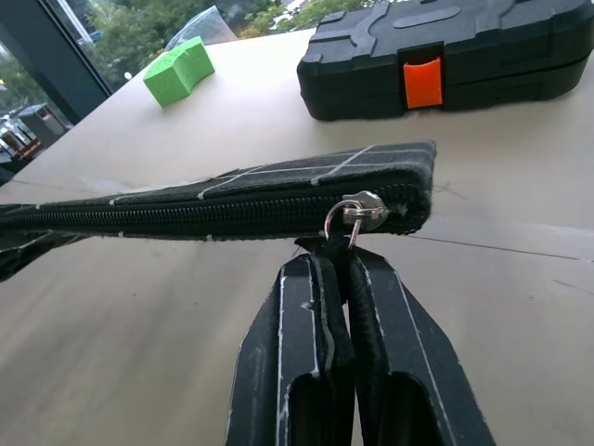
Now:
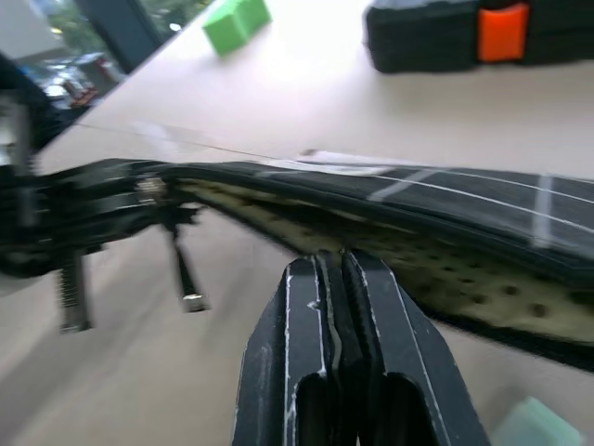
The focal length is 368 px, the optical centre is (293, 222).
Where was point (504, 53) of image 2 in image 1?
[428, 101]
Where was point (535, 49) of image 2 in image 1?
[454, 97]
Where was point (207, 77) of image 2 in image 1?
[150, 129]
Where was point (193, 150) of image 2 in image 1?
hidden
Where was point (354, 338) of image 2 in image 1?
on the gripper
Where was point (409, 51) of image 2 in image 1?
[342, 101]
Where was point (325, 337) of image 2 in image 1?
on the gripper
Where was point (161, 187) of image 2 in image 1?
moved
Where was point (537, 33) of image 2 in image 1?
[455, 83]
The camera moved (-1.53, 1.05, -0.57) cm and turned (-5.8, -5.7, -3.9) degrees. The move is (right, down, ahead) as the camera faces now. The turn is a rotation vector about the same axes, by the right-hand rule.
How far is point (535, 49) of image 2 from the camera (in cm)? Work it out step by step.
Match in image 1: (454, 97)
Lens distortion: small
With the camera's turn undone = (454, 97) rotated by (5.8, 5.7, 3.9) degrees = (518, 60)
Shift in x = 518 - 535 = -17 px
Pixels from centre = 518 - 293 = 225 px
Depth = (focal length · move right - pixels from centre · move ahead) / shift = (368 · (-1.53) - 225 · (-0.57)) / (-17) = (-563.04 - (-128.25)) / (-17) = -434.79 / (-17) = 25.6 cm
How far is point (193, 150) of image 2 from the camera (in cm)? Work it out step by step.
Match in image 1: hidden, so can't triangulate
Depth ≈ 37.6 cm
